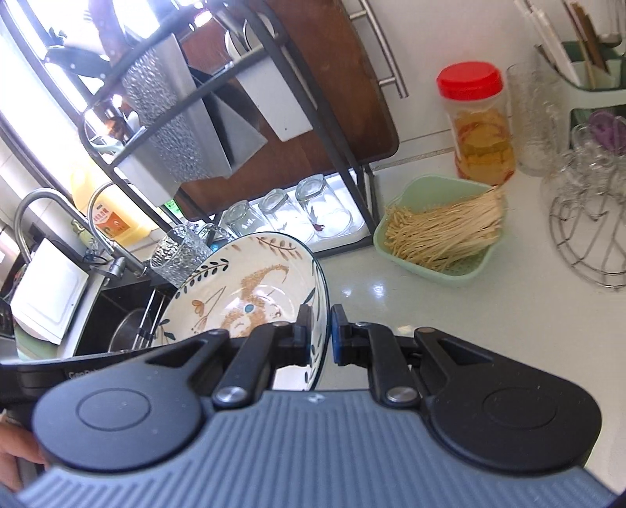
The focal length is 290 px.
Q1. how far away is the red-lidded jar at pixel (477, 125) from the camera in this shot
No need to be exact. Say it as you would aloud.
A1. Thirty-two centimetres.

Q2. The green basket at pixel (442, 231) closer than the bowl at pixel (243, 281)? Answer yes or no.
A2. No.

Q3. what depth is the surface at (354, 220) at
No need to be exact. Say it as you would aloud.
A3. Forty-three centimetres.

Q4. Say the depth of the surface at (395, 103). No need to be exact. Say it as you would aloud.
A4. Forty-one centimetres.

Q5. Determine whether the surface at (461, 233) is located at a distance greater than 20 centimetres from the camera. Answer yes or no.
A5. Yes.

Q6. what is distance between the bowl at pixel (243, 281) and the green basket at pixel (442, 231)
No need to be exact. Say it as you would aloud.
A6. Twenty-one centimetres.

